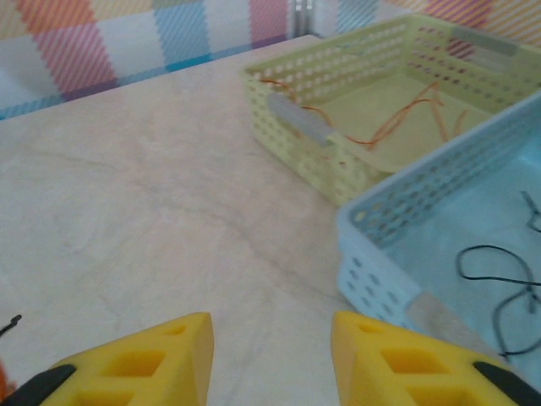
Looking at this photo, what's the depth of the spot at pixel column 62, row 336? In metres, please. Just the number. 0.235
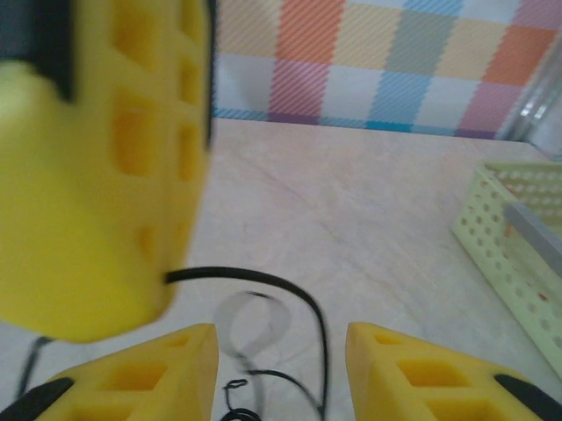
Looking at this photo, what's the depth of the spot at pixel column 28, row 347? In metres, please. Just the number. 0.223
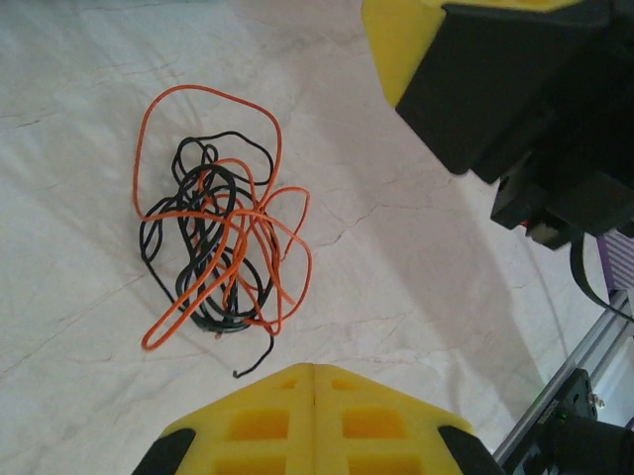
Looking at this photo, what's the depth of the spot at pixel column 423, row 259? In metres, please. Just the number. 0.308
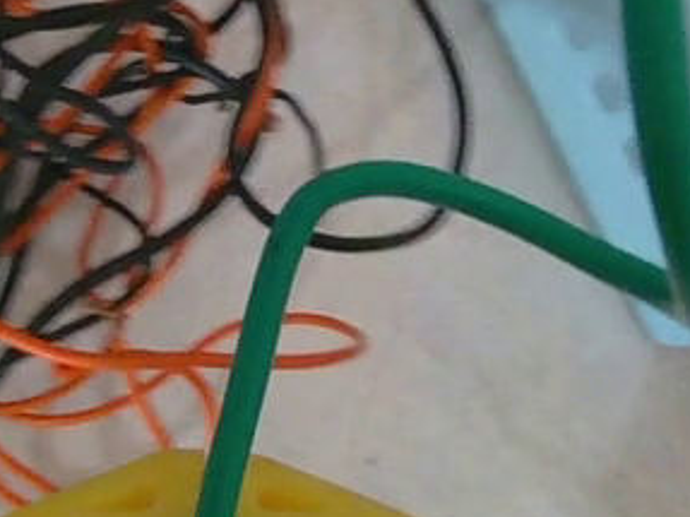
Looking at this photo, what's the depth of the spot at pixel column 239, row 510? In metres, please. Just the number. 0.078
